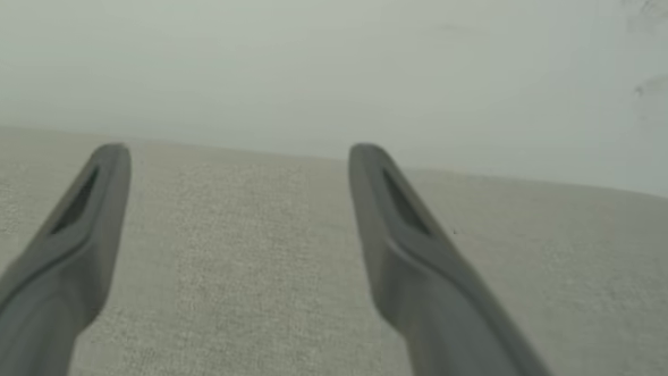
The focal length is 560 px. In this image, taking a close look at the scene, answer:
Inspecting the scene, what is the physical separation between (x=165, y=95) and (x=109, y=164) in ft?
1.935

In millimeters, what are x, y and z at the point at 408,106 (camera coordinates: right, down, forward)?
(84, -96, 655)

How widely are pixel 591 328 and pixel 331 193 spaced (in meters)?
0.187

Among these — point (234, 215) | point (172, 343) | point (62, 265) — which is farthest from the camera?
point (234, 215)

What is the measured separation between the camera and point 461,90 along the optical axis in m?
0.644

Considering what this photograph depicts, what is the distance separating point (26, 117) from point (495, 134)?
23.00 inches

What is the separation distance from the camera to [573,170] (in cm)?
69.6

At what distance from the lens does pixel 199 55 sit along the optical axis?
621 millimetres

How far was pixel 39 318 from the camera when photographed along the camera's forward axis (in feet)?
0.225

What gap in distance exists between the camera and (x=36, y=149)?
1.466 ft

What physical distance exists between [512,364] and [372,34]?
1.875 ft

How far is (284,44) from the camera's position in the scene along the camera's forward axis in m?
0.615

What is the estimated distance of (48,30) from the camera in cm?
60.2

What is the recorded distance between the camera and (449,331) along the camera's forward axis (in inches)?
2.96

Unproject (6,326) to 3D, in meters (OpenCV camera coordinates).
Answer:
(-0.041, 0.018, 0.065)

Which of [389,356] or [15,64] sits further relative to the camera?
[15,64]

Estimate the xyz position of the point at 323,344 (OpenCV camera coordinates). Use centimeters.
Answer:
(-0.7, 8.3, 30.8)

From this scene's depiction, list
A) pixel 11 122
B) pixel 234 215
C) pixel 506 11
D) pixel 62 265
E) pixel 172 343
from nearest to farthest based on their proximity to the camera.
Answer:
pixel 62 265, pixel 172 343, pixel 234 215, pixel 506 11, pixel 11 122

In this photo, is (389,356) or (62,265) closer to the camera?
(62,265)

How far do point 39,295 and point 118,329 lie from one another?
0.799ft

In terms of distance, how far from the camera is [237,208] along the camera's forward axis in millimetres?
399

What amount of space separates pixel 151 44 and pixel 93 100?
0.114 m

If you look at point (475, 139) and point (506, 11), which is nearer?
point (506, 11)
